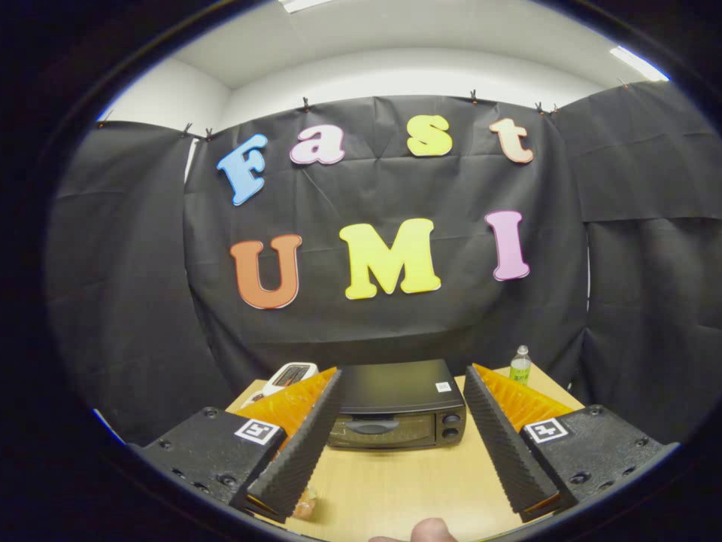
**Who's farther from the camera here, pixel (382, 164) or the handle @ (371, 427)?**
For pixel (382, 164) versus the handle @ (371, 427), the deeper object is pixel (382, 164).

**Who's farther from the camera here, pixel (223, 210) or the toaster oven @ (396, 406)?**
For pixel (223, 210) versus the toaster oven @ (396, 406), the deeper object is pixel (223, 210).

**Who's farther from the camera here, pixel (555, 288) or pixel (568, 395)?**
For pixel (555, 288) versus pixel (568, 395), the deeper object is pixel (555, 288).

**How far is pixel (326, 159) from me, looking through this camera?**
From the lens, pixel (326, 159) is about 92.1 cm away.

**What distance is pixel (614, 247) from the camera at?**
From where the picture was taken, pixel (614, 247) is about 59.7 cm away.

